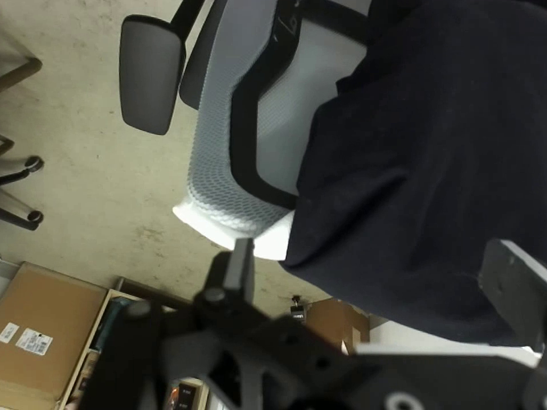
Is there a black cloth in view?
Yes.
